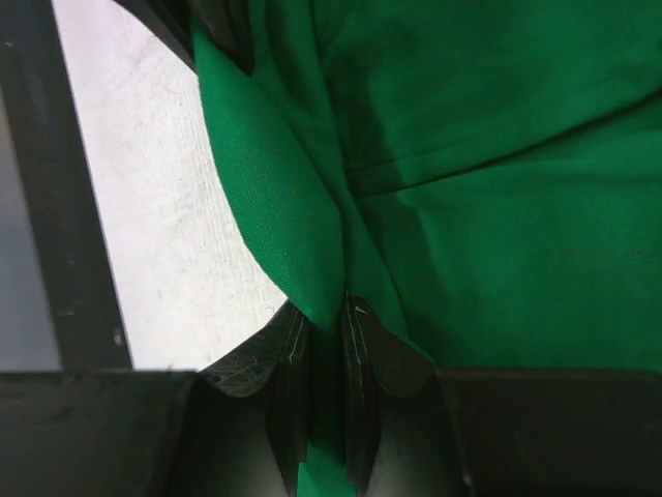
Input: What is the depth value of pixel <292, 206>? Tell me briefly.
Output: From the lens, pixel <292, 206> is about 4.9 in away.
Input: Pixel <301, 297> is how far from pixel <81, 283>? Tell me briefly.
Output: A straight line from pixel <81, 283> to pixel <301, 297> would be 11.5 in long.
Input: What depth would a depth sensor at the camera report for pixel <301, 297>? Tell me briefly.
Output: The camera sees pixel <301, 297> at a depth of 4.7 in.
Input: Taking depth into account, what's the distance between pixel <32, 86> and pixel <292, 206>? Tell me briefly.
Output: The straight-line distance between pixel <32, 86> and pixel <292, 206> is 13.9 in.
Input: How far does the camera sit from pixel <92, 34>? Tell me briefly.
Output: In camera coordinates, pixel <92, 34> has a depth of 11.1 in.
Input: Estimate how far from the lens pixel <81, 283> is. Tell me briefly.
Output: Pixel <81, 283> lies at roughly 13.2 in from the camera.
